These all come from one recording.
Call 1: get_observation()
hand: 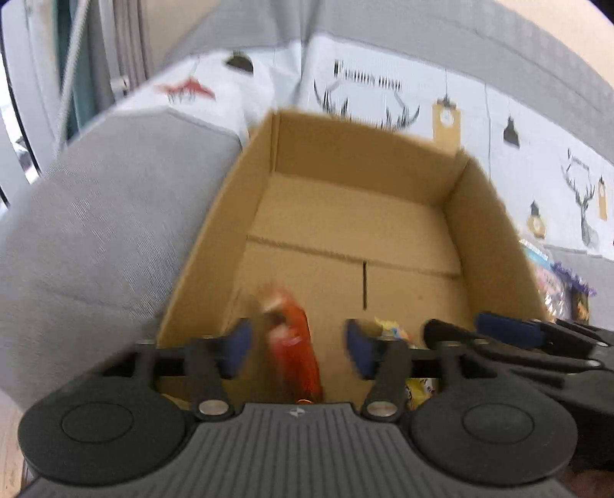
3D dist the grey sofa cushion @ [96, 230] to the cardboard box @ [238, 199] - 12.7 centimeters
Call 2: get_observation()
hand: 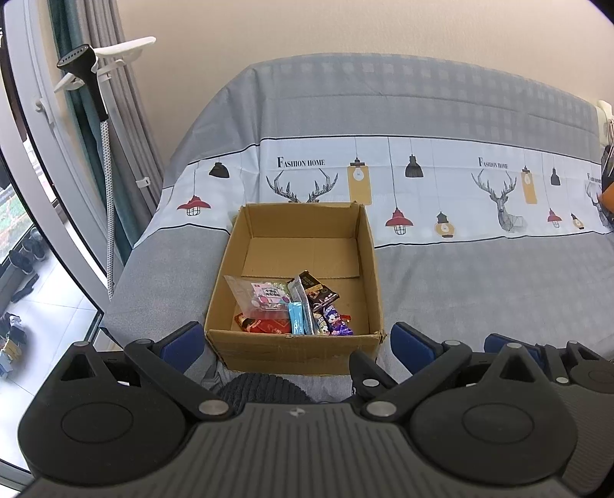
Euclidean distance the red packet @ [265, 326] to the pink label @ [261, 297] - 5.5 centimeters
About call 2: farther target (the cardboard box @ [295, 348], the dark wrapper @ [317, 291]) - the dark wrapper
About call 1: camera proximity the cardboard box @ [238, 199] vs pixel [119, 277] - pixel [119, 277]
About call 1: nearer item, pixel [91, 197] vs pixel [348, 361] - pixel [91, 197]
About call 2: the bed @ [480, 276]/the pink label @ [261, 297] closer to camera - the pink label
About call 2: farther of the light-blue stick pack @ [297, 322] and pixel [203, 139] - pixel [203, 139]
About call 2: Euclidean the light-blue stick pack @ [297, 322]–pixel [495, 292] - 47.5 centimeters
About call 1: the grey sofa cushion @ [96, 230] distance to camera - 15.3 centimeters
